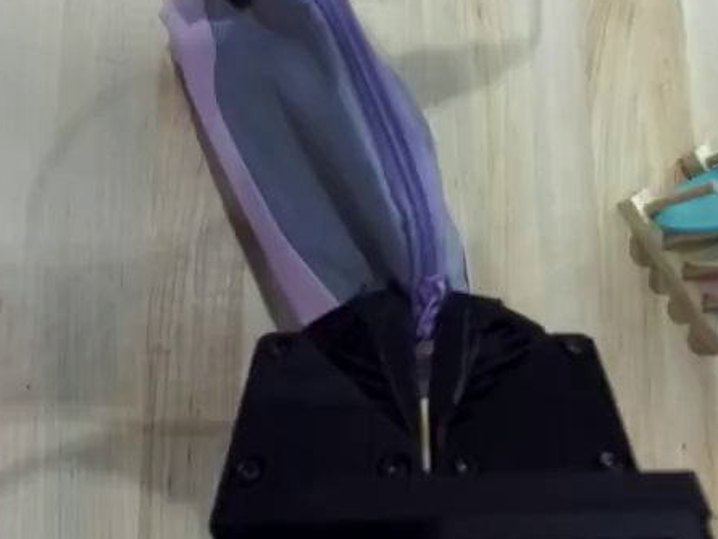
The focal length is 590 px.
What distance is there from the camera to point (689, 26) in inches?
16.85

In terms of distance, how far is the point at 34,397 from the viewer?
0.963 ft

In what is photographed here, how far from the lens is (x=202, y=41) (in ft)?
0.97

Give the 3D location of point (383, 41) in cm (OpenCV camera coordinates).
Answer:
(1.5, -14.1, 36.3)

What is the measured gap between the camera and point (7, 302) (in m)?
0.30

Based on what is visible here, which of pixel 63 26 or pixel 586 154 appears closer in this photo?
pixel 63 26

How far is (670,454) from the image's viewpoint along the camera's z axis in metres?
0.37

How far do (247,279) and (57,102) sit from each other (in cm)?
12.9

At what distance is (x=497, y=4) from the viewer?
1.271 ft

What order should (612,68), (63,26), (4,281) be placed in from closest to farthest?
(4,281)
(63,26)
(612,68)

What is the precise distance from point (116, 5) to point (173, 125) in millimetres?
70

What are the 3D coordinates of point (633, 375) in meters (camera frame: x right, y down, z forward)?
(0.180, 0.070, 0.373)

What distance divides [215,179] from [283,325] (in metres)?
0.09

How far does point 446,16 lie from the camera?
377 millimetres

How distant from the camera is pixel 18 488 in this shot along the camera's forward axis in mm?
287

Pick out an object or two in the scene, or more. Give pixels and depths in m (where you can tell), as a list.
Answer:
- rack (644, 236): 0.380 m
- bag (323, 170)

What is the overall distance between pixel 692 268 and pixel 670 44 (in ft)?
0.59

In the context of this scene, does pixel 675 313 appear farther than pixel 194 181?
Yes
